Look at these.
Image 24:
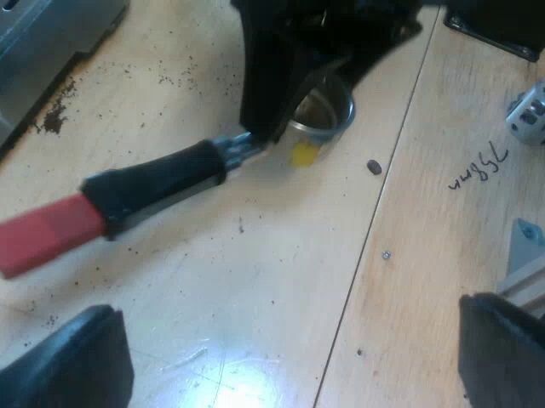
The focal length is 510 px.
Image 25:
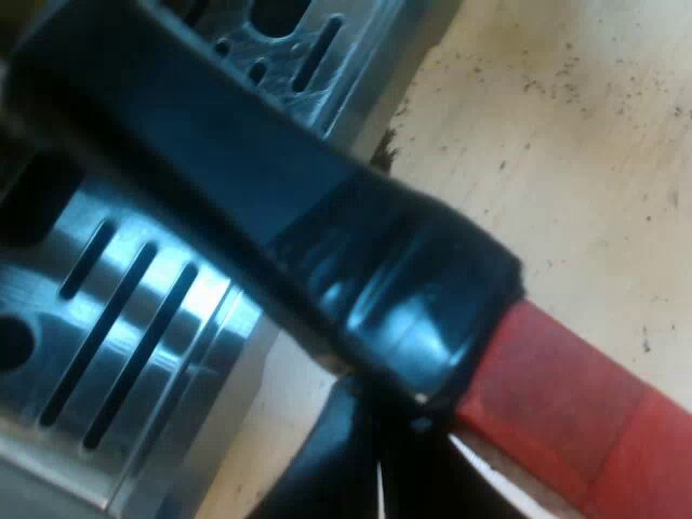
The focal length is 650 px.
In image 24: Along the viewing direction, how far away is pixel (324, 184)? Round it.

It's roughly 15 inches from the lens.

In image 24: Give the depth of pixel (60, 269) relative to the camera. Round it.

Somewhere near 12 inches.

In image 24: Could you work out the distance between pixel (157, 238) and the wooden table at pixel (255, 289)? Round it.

approx 3 inches

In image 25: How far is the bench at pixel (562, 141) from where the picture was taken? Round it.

Depth: 13 inches.

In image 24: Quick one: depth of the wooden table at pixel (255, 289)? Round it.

Maybe 13 inches.

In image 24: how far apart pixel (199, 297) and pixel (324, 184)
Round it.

Around 5 inches.

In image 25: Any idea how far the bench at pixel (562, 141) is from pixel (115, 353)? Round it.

It comes to 9 inches.

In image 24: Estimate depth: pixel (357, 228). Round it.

It's about 14 inches away.

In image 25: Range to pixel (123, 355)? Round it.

Around 9 inches.

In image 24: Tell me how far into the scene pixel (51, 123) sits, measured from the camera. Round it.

It's roughly 14 inches from the lens.

